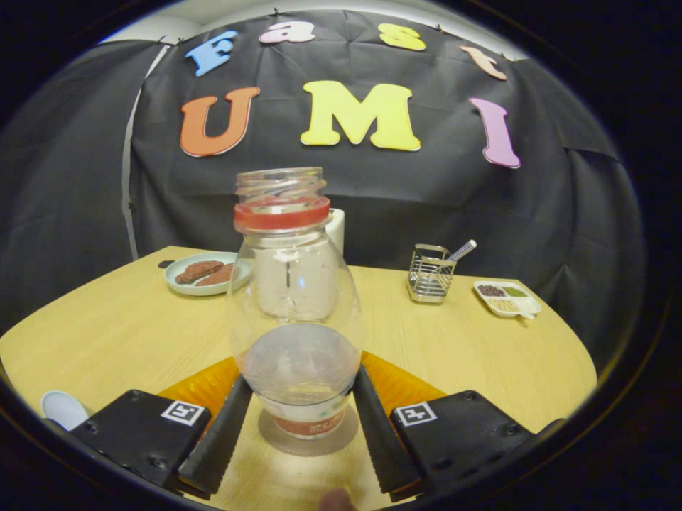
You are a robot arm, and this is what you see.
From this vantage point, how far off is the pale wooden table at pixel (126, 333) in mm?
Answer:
223mm
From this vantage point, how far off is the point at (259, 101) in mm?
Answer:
566mm
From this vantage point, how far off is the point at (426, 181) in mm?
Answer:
588mm
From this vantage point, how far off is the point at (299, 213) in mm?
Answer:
76mm
